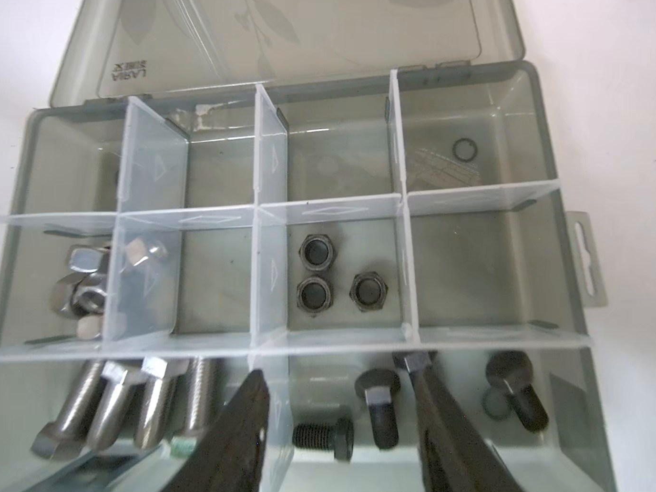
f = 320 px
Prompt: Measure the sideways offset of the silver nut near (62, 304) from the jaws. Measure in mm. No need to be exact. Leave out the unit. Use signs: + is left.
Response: 167

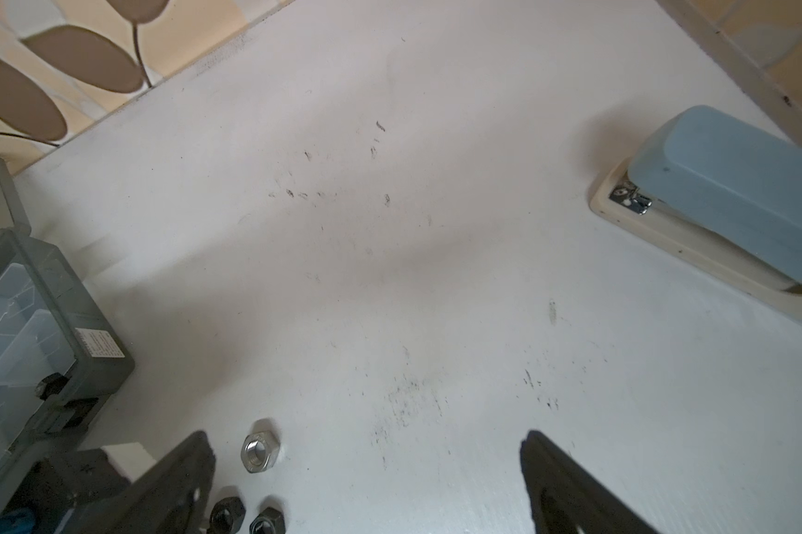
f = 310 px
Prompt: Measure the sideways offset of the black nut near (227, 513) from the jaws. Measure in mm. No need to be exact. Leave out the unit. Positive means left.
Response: 100

